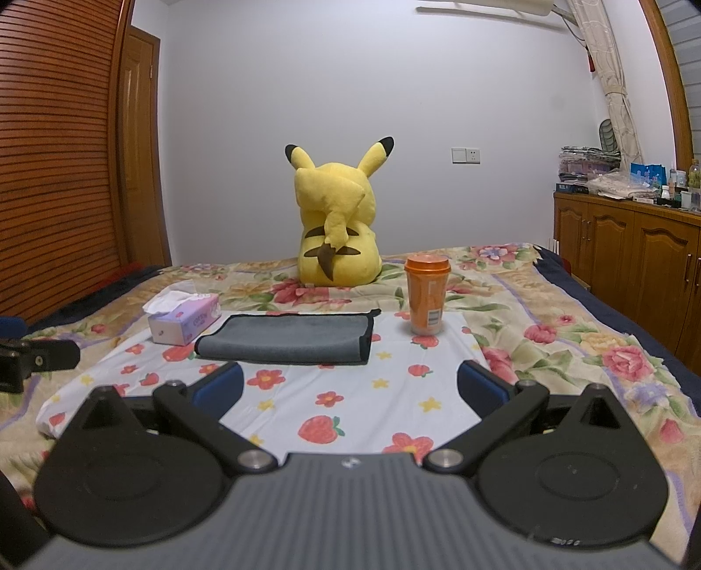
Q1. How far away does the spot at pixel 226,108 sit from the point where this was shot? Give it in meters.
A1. 1.699 meters

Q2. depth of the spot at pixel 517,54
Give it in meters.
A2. 1.431 meters

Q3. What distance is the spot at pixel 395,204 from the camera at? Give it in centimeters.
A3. 181.9 centimeters

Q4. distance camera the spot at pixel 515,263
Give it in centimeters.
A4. 99.0 centimeters

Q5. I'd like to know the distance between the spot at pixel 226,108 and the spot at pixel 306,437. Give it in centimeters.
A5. 201.7 centimeters

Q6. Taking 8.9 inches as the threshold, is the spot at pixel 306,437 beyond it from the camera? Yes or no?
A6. Yes

